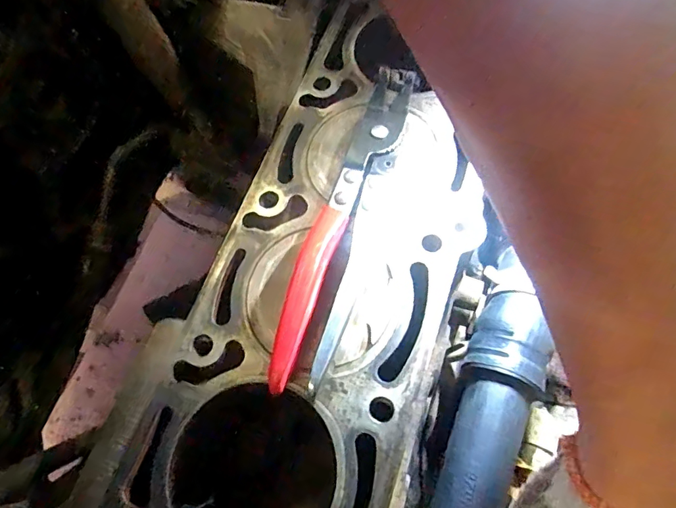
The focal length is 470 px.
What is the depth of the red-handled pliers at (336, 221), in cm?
27.2
